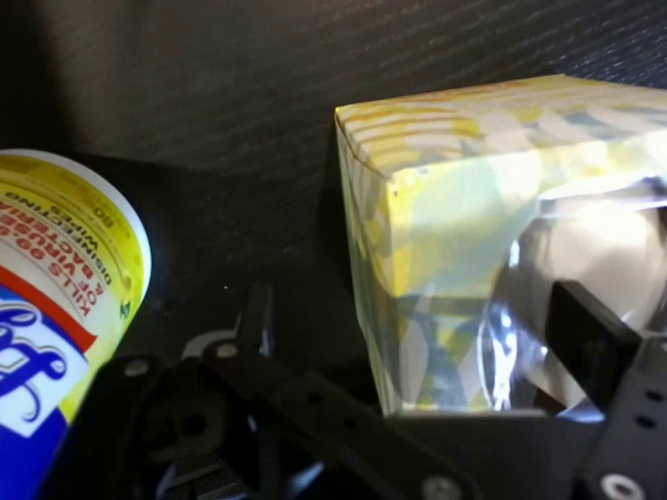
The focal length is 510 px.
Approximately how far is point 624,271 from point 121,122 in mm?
216

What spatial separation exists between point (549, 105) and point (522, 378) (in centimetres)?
8.9

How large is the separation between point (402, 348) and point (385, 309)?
12mm

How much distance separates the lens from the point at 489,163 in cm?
12.7

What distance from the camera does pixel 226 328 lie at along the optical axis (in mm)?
288

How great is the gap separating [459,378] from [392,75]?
153 millimetres

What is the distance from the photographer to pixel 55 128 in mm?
238

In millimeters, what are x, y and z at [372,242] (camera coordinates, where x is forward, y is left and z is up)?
(158, -12, 2)

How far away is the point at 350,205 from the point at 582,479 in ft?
0.54

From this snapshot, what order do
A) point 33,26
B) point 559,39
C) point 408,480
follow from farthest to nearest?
point 559,39 > point 33,26 > point 408,480

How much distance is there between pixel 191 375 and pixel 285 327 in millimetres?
179

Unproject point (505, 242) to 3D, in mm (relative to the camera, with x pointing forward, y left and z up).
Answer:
(135, -45, 2)

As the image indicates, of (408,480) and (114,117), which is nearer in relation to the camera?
(408,480)

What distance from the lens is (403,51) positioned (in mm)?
241

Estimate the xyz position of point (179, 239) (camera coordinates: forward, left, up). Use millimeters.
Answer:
(265, 81, 6)

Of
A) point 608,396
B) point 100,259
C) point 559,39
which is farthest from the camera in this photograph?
point 559,39

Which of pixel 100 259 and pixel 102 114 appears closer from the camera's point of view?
pixel 100 259

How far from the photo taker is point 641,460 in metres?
0.08

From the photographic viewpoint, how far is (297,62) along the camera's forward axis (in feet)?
0.78

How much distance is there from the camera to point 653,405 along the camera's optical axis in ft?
0.30

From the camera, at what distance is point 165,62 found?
0.23 metres

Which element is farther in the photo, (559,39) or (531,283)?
(559,39)

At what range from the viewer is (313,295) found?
0.28 meters
